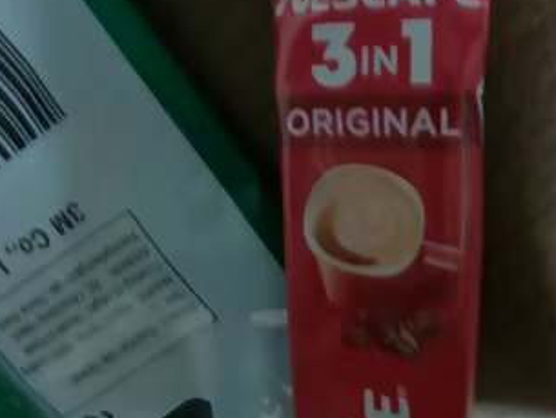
Give me the depth of pixel (24, 274). In millimeters, please. Just the number. Answer: 102
distance from camera to pixel (130, 404)? In millimeters, please. Just the number. Answer: 104
the depth at pixel (383, 375)? In millimeters, please. Just the number. Answer: 83
How far is pixel (130, 404) located from pixel (383, 375)? In millimeters, please. Just the number. Answer: 45
I'd like to know the distance between pixel (143, 371) and pixel (24, 274). In millimeters, please. Just the number. Answer: 24
Report the depth value at pixel (453, 20). In millimeters, please. Just the number. Answer: 72
Given pixel (296, 41) and pixel (144, 334), return the one closer to the camera. Answer: pixel (296, 41)
